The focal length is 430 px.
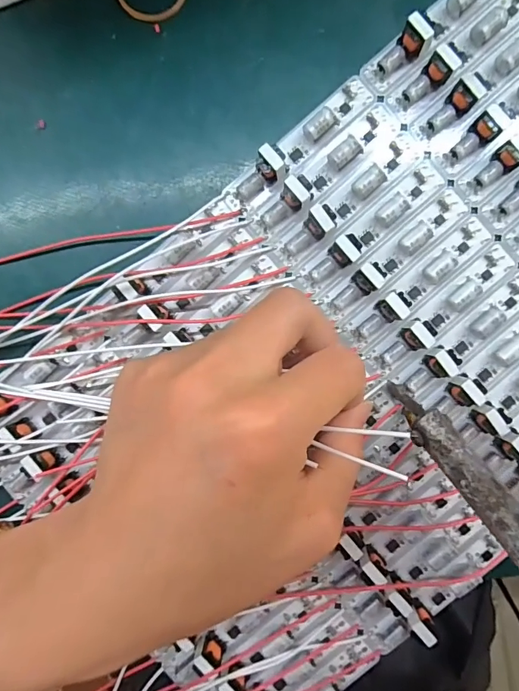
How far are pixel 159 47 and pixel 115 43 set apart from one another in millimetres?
19

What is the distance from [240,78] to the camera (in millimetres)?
179

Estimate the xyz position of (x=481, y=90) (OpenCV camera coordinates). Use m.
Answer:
(0.086, -0.098, 0.161)

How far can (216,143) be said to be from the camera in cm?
18.3

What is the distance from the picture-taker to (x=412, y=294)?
6.98 inches

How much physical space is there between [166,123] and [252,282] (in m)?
0.077

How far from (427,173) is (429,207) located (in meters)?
0.014

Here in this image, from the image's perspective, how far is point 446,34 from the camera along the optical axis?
0.172m

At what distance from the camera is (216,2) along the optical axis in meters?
0.178

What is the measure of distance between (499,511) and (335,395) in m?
0.064

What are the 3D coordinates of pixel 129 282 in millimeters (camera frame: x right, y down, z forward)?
(-51, -25, 171)

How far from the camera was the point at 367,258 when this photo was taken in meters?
0.179

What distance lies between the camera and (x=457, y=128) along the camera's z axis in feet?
0.568

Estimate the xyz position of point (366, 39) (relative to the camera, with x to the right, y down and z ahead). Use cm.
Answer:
(4.5, -12.8, 17.5)

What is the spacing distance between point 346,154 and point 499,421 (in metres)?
0.122

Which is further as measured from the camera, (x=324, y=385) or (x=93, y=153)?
(x=93, y=153)

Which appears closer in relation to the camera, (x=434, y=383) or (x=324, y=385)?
(x=324, y=385)

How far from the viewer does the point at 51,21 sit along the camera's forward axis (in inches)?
7.23

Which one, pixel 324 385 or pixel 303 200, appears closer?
pixel 324 385

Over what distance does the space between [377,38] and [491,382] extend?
0.495ft

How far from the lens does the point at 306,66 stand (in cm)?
17.8
